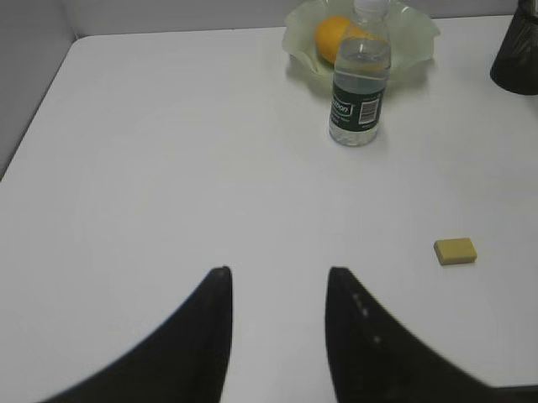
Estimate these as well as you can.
When the gripper slides sideways to push the yellow eraser, which side of the gripper leads, right or left, from the camera's view?
Right
If you stood in front of the camera looking at it, would the yellow eraser be on your left?
Yes
Taking the top-left corner as the origin, which would have the maximum y pixel coordinate, the bottle at column 363, row 59 or the yellow eraser?
The yellow eraser
Once the photo is flipped left to right, which side of the frame holds the bottle at column 363, row 59, right or left?
Left
